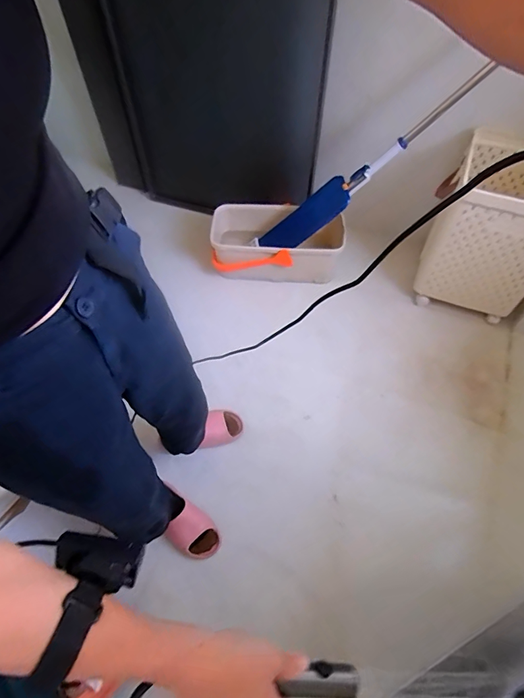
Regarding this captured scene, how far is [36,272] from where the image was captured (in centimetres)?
33.5

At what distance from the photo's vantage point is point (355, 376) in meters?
1.385

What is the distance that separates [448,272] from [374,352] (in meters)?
0.346

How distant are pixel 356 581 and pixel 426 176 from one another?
1242 mm

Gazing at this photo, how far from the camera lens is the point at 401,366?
138.9cm

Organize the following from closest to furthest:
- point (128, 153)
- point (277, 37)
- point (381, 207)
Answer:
point (277, 37)
point (381, 207)
point (128, 153)

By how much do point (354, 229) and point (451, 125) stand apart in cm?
41.0

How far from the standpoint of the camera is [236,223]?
5.252ft

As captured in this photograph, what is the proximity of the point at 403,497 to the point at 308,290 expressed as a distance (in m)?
0.819

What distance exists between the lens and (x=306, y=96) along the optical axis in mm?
1311

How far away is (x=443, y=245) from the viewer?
132.7cm

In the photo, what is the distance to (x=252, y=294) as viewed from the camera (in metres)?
1.688

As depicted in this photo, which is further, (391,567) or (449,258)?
(449,258)

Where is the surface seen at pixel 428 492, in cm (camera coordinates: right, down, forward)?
(47.3, 40.9, 116.3)

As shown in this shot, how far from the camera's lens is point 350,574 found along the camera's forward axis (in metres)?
1.026

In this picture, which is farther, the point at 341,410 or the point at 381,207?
the point at 381,207

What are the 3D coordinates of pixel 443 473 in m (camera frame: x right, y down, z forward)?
(0.531, 0.368, 1.204)

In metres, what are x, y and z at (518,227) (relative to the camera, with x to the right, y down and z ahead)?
(0.679, -0.320, 1.127)

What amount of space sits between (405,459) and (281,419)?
390mm

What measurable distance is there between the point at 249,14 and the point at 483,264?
101.4 centimetres

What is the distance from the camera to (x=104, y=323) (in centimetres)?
41.2

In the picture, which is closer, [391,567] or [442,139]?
[391,567]

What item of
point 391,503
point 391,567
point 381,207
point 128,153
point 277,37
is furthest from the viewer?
point 128,153
